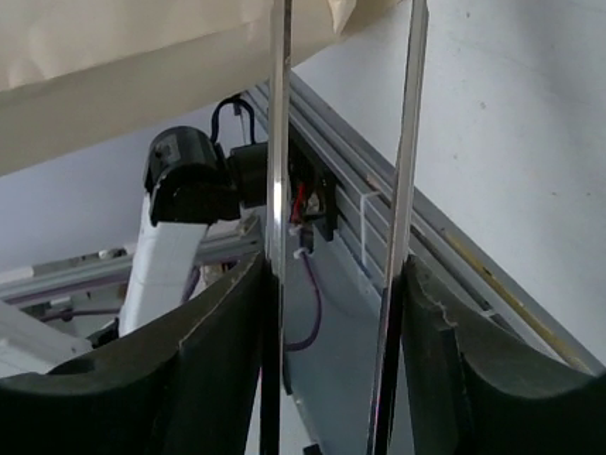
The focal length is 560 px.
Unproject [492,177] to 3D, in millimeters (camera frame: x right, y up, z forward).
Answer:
(84, 22, 237)

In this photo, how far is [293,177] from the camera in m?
0.54

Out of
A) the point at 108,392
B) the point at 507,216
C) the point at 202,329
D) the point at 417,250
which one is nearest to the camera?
the point at 108,392

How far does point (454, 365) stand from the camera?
7.6 cm

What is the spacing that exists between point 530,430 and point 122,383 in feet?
0.14

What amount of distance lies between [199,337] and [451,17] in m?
0.20

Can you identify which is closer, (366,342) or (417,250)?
(417,250)

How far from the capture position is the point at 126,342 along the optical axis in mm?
91

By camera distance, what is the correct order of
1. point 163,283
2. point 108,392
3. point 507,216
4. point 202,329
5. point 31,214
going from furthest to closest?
point 31,214, point 163,283, point 507,216, point 202,329, point 108,392

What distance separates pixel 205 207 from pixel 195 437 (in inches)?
17.51

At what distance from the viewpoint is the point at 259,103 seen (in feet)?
2.34

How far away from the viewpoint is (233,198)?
0.53m

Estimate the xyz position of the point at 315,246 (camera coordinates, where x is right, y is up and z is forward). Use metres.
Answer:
(0.014, -0.020, 0.585)

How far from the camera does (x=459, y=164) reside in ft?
0.86

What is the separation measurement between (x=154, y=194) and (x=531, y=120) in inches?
14.78

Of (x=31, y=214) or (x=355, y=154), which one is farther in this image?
(x=31, y=214)

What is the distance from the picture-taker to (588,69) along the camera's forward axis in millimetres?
168

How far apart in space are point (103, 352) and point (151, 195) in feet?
1.48

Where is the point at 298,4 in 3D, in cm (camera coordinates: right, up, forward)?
(-0.2, 10.9, 26.7)

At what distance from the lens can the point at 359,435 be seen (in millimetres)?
595

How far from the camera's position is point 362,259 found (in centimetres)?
45.1

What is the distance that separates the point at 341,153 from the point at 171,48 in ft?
0.71
